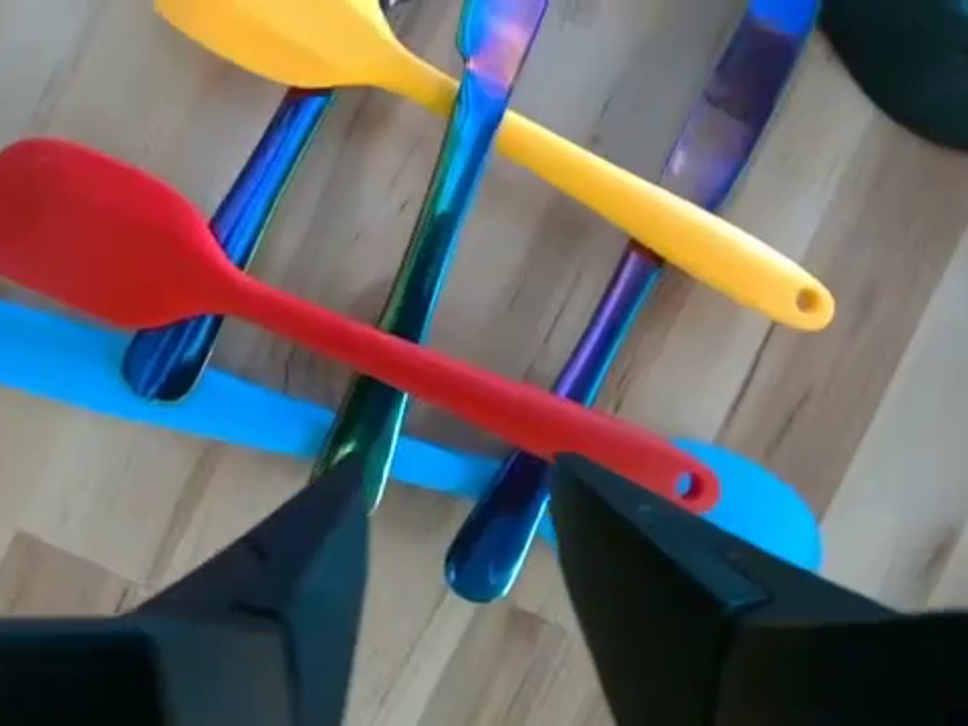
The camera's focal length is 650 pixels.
The red spatula at pixel <79, 228> sits 4.7 inches from the gripper's fingertips.
The distance separating the yellow spatula at pixel <317, 43> from the fingertips is 4.7 inches.
